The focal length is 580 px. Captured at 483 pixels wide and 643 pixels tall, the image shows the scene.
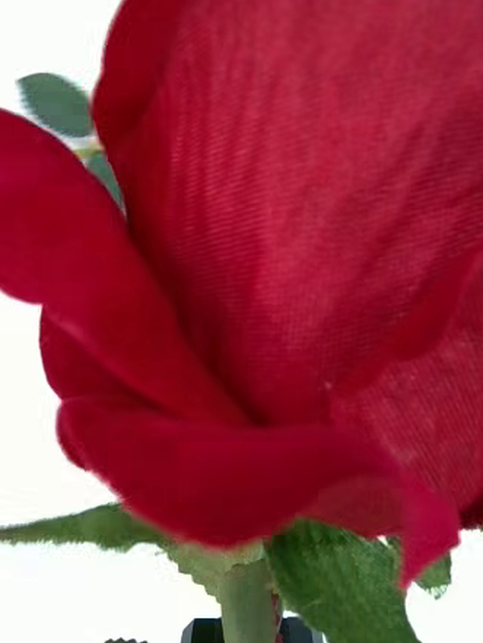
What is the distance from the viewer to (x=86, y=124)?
0.307 meters

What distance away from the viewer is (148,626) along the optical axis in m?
0.306

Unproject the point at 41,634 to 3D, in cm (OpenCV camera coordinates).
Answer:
(-11.1, 17.4, 30.6)

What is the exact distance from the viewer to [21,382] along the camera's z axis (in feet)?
1.015

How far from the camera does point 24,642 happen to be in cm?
30.6

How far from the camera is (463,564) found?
0.296 meters

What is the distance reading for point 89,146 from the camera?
308 mm

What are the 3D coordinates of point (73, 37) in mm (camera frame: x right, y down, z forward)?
(-90, -152, 313)

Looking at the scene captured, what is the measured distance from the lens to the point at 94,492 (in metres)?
0.308

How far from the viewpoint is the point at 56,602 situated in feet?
1.005

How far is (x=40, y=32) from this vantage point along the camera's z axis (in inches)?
12.34

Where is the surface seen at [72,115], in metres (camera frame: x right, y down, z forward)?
(-0.089, -0.108, 0.307)
